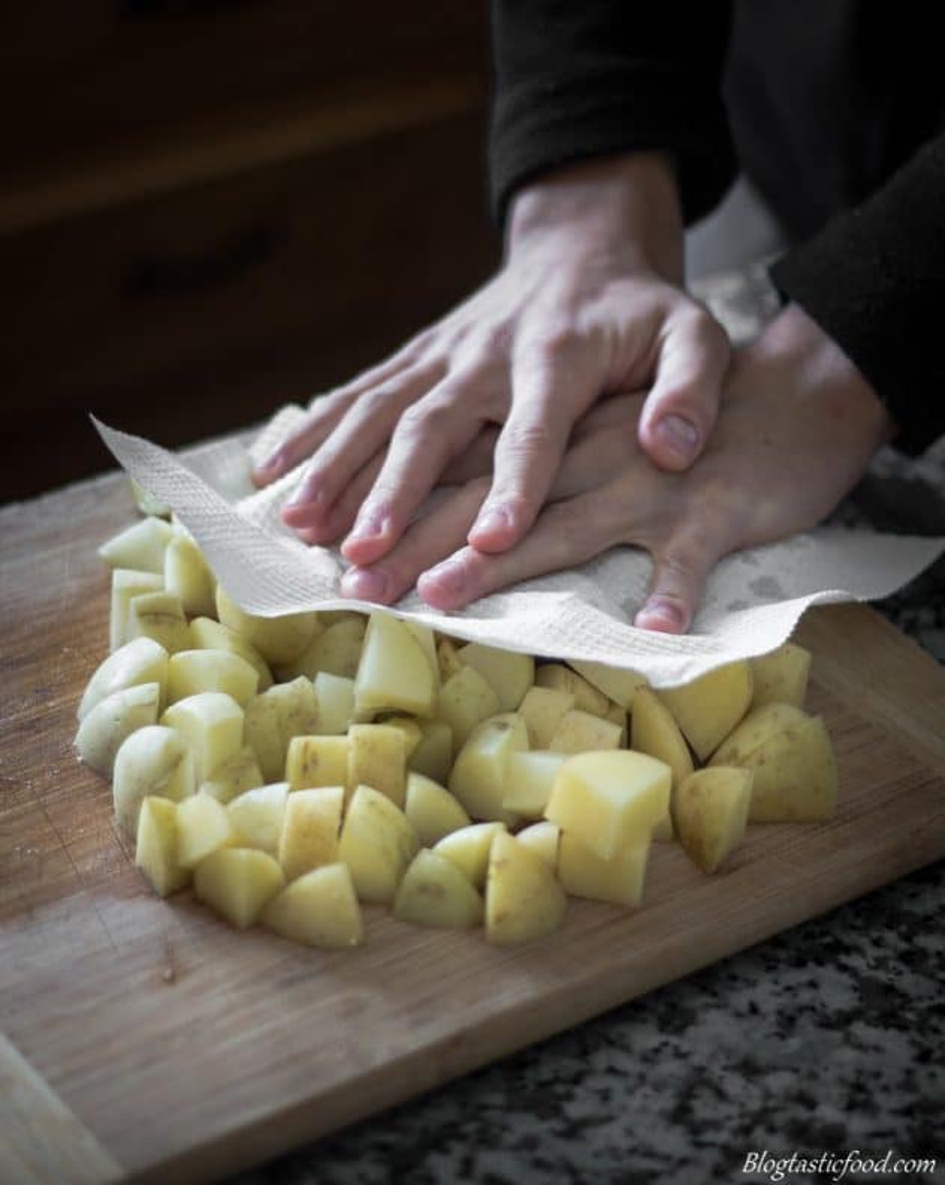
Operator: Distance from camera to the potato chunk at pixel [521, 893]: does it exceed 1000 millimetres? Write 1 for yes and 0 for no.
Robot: 0
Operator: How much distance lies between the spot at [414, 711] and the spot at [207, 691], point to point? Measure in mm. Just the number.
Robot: 55
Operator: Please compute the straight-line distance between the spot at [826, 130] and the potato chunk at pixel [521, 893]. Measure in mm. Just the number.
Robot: 354
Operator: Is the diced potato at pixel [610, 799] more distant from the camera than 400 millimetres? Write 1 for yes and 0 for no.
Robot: 1
